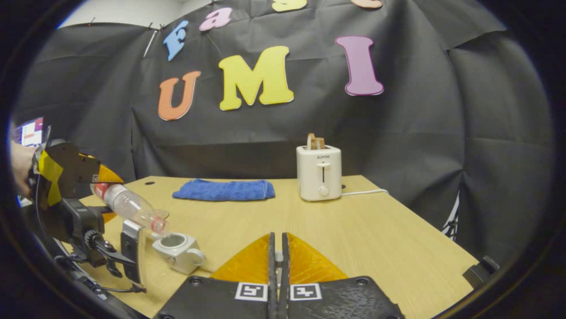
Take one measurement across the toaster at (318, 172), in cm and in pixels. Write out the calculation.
True size ~ 12.5 cm
Edges: (297, 173), (341, 172)
Apparent size = sqrt((341 - 297)**2 + (173 - 172)**2) = 44 px
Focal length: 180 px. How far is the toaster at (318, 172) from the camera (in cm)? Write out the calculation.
Distance from the camera = focal length * true size / apparent size = 180 * 12.5 / 44 = 51.1 cm
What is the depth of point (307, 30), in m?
0.649
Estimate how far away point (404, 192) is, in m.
0.598
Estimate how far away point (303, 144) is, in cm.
72.0
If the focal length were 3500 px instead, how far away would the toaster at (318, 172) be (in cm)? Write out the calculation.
Distance from the camera = focal length * true size / apparent size = 3500 * 12.5 / 44 = 994.3 cm
